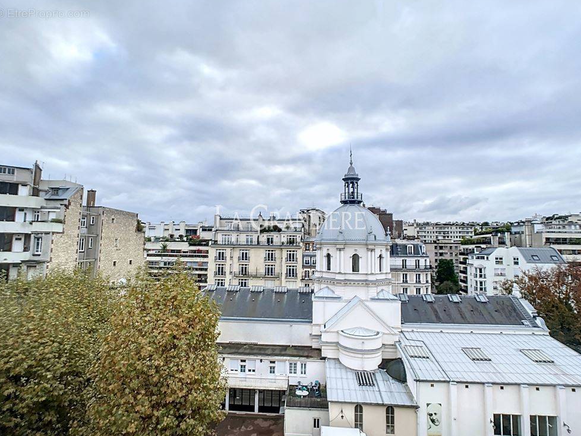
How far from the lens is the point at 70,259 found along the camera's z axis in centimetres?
2917

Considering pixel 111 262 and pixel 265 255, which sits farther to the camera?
pixel 265 255

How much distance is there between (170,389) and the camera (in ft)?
36.8

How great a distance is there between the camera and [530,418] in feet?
57.6

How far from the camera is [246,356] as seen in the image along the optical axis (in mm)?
23707

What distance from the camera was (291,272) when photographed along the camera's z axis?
4619cm

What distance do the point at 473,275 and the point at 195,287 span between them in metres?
62.0

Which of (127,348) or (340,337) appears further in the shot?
(340,337)

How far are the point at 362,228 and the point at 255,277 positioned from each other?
2384 cm

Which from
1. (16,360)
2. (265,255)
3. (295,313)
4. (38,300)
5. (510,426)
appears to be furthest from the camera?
(265,255)

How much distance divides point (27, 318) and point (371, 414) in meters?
18.2

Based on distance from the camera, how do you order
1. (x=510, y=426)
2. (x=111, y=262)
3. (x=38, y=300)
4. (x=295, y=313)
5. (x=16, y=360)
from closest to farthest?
1. (x=16, y=360)
2. (x=38, y=300)
3. (x=510, y=426)
4. (x=295, y=313)
5. (x=111, y=262)

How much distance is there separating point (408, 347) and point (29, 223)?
102 feet

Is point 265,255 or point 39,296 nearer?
point 39,296

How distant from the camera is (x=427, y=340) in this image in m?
23.6

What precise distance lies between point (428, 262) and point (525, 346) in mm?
25741

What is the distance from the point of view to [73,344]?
1198 centimetres

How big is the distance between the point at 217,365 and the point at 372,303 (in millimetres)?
14693

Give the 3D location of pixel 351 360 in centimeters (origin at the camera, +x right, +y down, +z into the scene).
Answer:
(432, 1010, 2185)

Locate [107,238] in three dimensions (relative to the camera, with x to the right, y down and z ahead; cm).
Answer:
(-2053, 236, 3482)

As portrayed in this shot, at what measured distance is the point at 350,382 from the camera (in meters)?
20.3

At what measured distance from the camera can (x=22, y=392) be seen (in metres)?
10.0

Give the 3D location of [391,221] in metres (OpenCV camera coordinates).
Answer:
(21.32, 0.91, 65.65)
